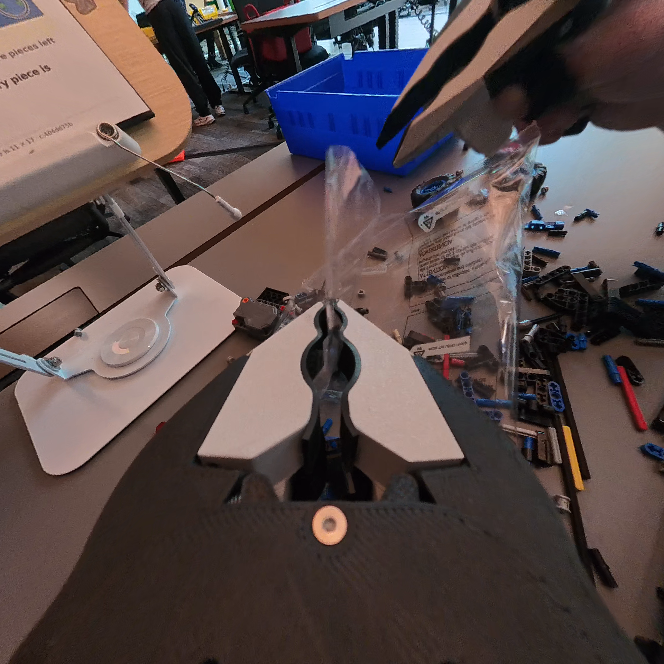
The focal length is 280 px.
Looking at pixel (577, 350) and pixel (166, 26), the one further back is pixel (166, 26).
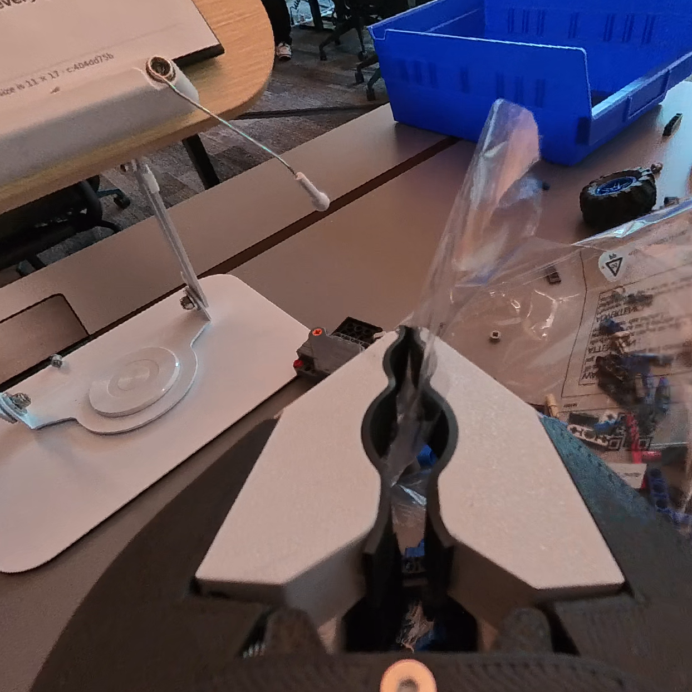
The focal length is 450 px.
Looking at pixel (70, 580) and pixel (235, 523), the one further back is pixel (70, 580).
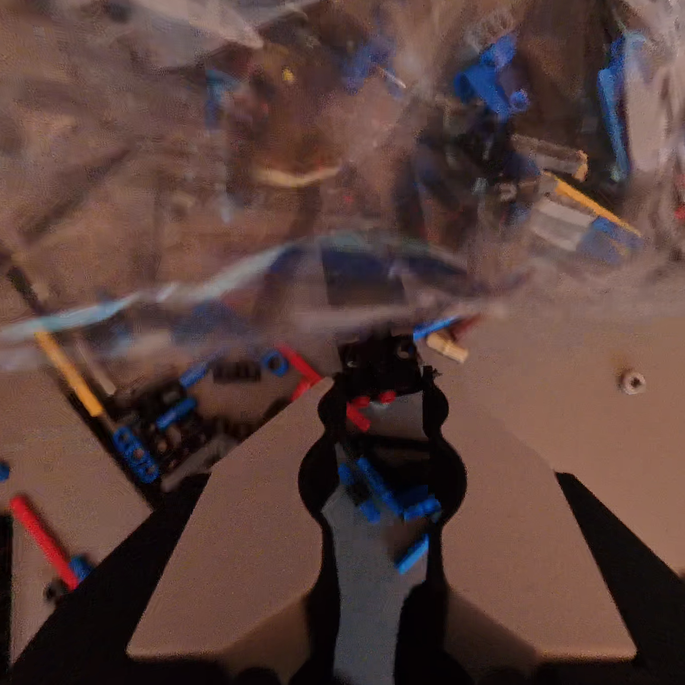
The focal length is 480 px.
Looking at pixel (535, 124) and pixel (186, 597), the one further back is pixel (535, 124).
